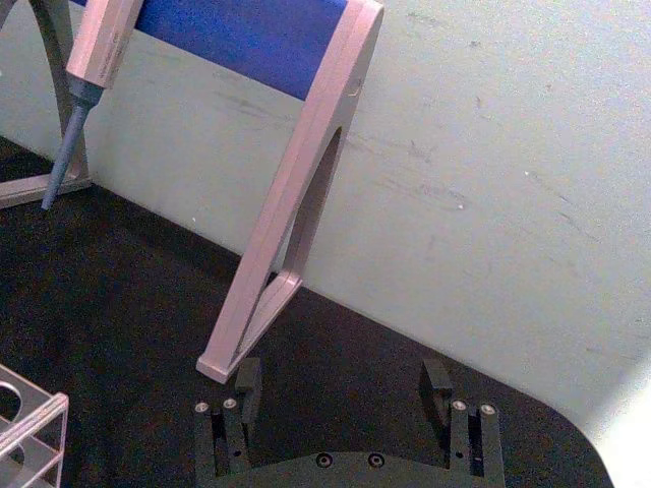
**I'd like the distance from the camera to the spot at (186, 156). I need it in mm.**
Roughly 444 millimetres from the viewpoint.

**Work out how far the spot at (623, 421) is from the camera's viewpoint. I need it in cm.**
Looks like 41.4 centimetres.

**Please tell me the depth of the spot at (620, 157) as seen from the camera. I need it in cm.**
It's about 33.6 centimetres away.

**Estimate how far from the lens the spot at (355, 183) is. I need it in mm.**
It's 402 millimetres away.

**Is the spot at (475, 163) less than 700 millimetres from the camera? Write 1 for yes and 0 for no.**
1

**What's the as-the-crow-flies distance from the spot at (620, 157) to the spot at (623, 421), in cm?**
That's roughly 27.7 centimetres.

